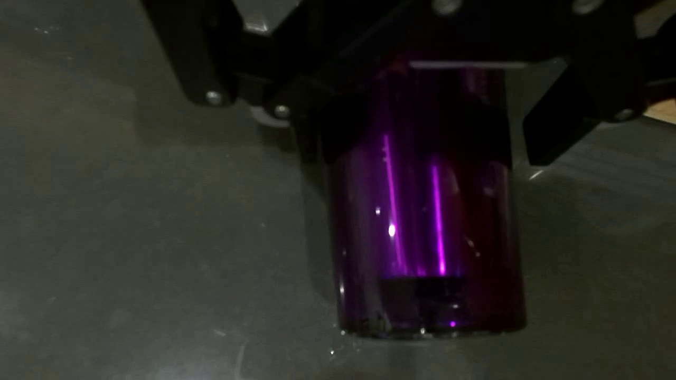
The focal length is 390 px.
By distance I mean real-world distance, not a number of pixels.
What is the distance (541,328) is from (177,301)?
15.4 centimetres

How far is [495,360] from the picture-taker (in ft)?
0.539

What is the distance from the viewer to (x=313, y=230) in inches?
6.40

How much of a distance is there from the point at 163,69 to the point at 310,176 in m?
0.076

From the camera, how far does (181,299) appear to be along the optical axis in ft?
0.511

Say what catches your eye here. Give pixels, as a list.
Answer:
- cup [422,232]

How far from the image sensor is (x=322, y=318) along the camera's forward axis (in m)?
0.160

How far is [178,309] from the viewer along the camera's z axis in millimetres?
155

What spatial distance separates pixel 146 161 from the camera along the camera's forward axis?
16.0 cm

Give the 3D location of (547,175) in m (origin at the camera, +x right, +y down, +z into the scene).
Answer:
(0.093, -0.007, 0.174)

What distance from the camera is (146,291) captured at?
0.508ft

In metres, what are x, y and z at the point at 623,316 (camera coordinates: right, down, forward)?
(0.125, 0.055, 0.171)

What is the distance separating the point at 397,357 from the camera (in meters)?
0.161
